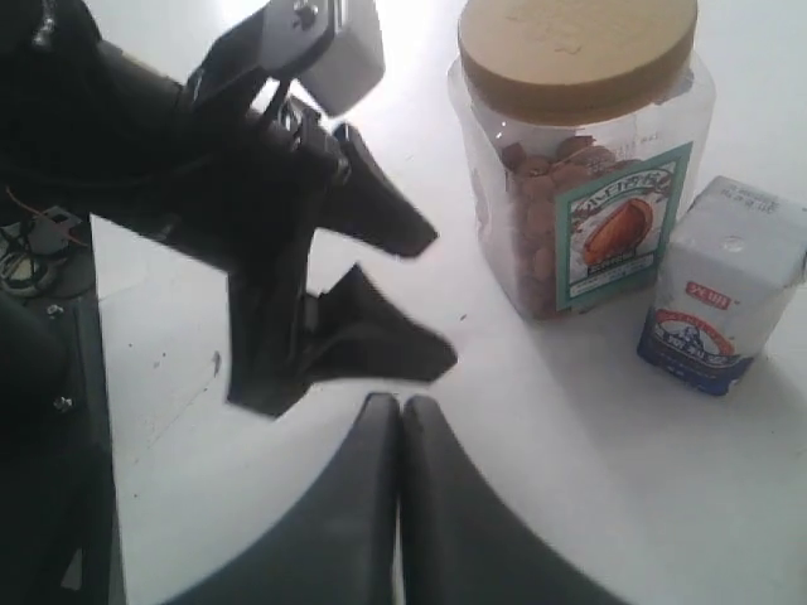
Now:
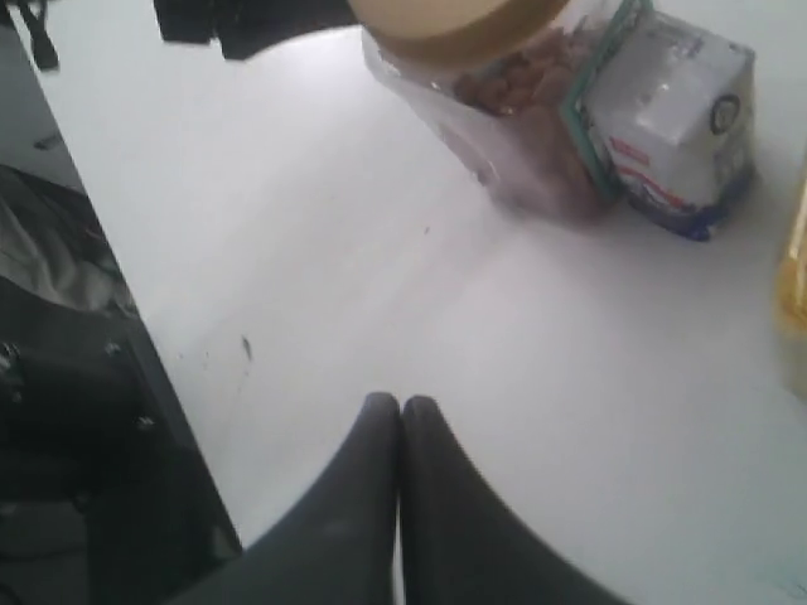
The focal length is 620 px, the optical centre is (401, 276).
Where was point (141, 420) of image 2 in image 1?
[62, 399]
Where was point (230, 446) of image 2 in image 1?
[156, 463]
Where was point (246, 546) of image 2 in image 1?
[138, 586]
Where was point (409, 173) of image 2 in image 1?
[453, 249]
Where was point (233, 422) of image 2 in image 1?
[170, 438]
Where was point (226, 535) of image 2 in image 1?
[115, 565]
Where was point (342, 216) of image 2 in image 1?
[368, 265]
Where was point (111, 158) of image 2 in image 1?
hidden
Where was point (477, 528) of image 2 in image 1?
on the gripper
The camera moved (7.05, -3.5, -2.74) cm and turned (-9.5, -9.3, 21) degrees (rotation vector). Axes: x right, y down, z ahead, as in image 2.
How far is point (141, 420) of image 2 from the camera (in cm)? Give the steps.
Match in image 1: (62, 399)
Lens distortion: small
Without the rotation = (62, 399) rotated by (9.5, 9.3, -21) degrees = (230, 377)
Parallax in x = 230 - 141 = 89 px
Pixels from centre = 230 - 401 = -171 px
Depth = (focal length * move right - pixels from centre * move ahead) / parallax = (620 * 7.05 - (-171) * (-2.74)) / 89 = (4371 - 468.54) / 89 = 3902.46 / 89 = 43.8 cm
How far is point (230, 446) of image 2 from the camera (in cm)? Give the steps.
Match in image 1: (156, 463)
Lens distortion: small
Without the rotation = (156, 463) rotated by (9.5, 9.3, -21) degrees = (329, 403)
Parallax in x = 329 - 230 = 99 px
Pixels from centre = 329 - 401 = -72 px
Depth = (focal length * move right - pixels from centre * move ahead) / parallax = (620 * 7.05 - (-72) * (-2.74)) / 99 = (4371 - 197.28) / 99 = 4173.72 / 99 = 42.2 cm
